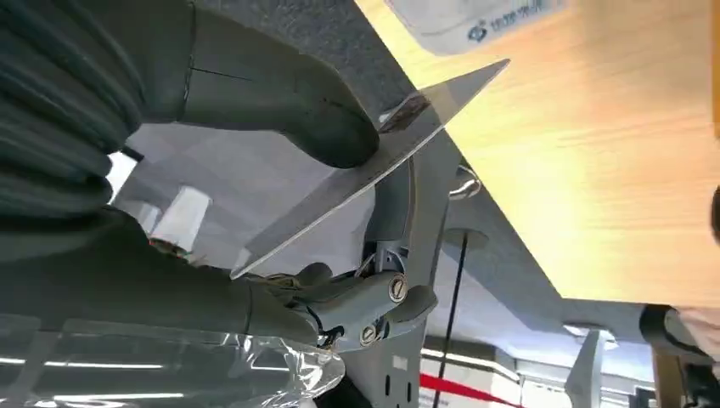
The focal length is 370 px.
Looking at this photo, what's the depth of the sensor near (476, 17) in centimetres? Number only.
17.1
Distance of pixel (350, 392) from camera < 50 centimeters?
no
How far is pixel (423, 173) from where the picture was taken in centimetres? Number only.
121.2
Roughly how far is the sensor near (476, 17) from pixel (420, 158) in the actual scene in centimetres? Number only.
104.4
